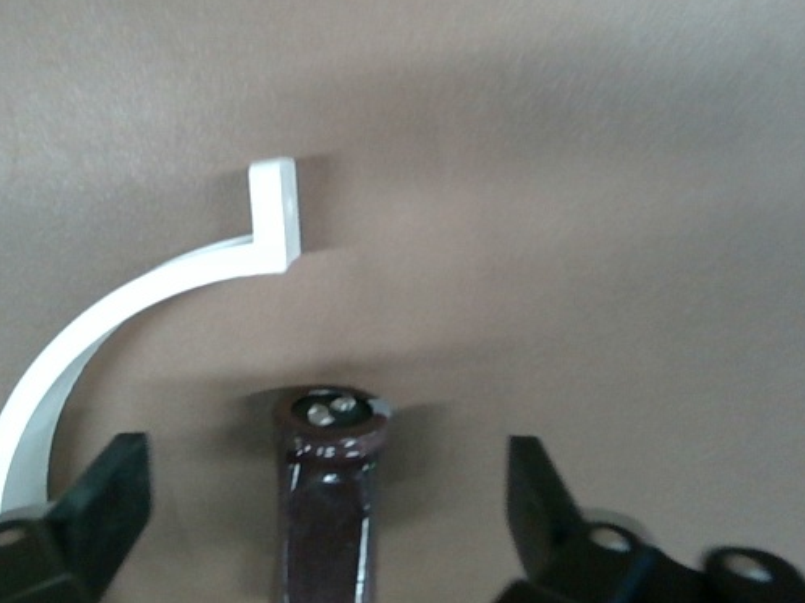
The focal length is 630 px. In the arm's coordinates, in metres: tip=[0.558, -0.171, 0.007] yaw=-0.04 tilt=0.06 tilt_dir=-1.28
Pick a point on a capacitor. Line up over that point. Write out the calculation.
Capacitor: at (324, 497)
Where the gripper would land: (327, 471)
Offset right in the image ≈ 0.000 m
Offset up in the image ≈ 0.001 m
Image right, in the arm's axes = (cos(yaw), sin(yaw)) = (cos(-0.04), sin(-0.04)) = (0.999, -0.040)
Image up, in the arm's axes = (-sin(yaw), cos(yaw)) = (0.040, 0.999)
Move = offset right · image right + offset up · image up = 0.000 · (0.999, -0.040) + 0.001 · (0.040, 0.999) = (0.000, 0.001) m
New position = tip + move = (0.558, -0.171) + (0.000, 0.001) = (0.558, -0.170) m
Distance to move = √(0.000² + 0.001²) = 0.001 m
Lined up to begin with (within 0.02 m)? 0.001 < 0.02, so yes
